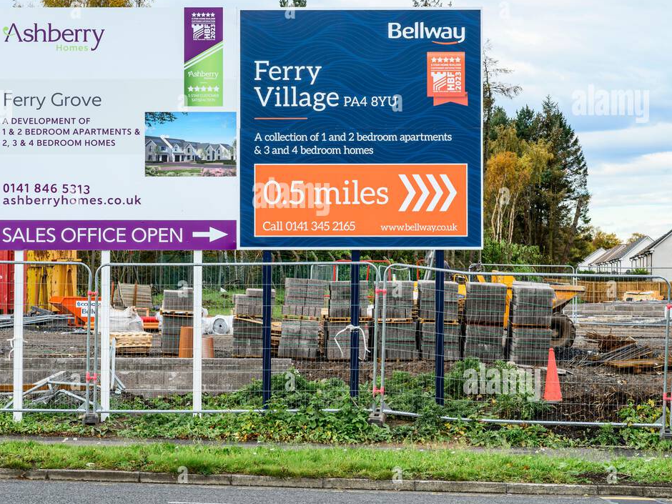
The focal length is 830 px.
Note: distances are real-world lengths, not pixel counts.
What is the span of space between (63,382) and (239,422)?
9.67 feet

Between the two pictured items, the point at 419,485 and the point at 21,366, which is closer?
the point at 419,485

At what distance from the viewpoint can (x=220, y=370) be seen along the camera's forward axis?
1488 centimetres

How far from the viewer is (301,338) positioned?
15841mm

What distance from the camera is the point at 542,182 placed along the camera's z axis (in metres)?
80.0

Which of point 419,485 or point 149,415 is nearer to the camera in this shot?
point 419,485

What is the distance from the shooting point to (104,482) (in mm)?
8651

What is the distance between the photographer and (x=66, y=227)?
36.4ft

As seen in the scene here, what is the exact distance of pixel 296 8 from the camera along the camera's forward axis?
442 inches

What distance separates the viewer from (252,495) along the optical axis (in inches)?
324

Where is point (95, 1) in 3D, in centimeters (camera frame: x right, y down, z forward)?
(-1231, -1285, 4179)

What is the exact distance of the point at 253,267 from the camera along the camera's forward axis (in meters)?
11.6

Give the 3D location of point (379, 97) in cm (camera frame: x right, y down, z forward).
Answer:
(58, -206, 1113)

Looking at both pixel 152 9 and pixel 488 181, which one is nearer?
pixel 152 9

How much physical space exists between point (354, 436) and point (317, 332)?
5512 millimetres

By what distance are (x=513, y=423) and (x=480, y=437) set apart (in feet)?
1.89

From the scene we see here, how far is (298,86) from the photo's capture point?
36.3 feet

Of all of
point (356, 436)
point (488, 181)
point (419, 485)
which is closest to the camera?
point (419, 485)

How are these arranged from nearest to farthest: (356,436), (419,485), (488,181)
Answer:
1. (419,485)
2. (356,436)
3. (488,181)

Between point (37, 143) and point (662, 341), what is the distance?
16144 millimetres

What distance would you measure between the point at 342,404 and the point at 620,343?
11324 millimetres

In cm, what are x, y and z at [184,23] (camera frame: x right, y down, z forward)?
(-204, -308, 1105)

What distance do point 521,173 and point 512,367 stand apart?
46.7 m
